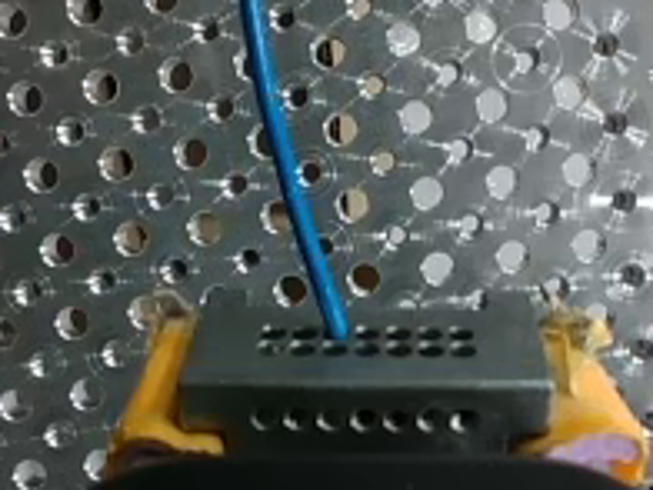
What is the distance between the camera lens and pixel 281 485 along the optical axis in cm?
8.4

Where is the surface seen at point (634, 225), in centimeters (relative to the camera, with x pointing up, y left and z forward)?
(0.5, -8.1, 26.1)

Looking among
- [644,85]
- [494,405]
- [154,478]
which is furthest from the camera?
[644,85]

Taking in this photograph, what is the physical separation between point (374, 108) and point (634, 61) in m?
0.068

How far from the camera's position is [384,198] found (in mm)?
265

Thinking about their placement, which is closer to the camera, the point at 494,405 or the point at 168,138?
the point at 494,405

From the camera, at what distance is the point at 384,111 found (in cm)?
26.3

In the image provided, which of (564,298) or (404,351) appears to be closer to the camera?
(404,351)

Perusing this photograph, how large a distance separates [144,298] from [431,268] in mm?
78

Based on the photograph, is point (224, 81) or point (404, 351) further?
point (224, 81)

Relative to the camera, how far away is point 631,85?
0.847 ft

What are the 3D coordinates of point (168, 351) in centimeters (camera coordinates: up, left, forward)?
(-1.4, 2.0, 12.6)

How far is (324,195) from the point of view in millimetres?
266

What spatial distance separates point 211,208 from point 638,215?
0.371 feet

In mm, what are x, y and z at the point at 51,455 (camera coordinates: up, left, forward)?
(-58, 76, 278)

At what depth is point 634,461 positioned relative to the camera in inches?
4.51

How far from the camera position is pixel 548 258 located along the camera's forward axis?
264 mm

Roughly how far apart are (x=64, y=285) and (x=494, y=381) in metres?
0.185

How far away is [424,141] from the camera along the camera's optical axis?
26.3 cm

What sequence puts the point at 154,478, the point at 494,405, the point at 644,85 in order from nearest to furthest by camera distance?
the point at 154,478, the point at 494,405, the point at 644,85

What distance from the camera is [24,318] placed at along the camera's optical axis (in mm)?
274

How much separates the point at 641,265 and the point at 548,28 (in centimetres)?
6.7
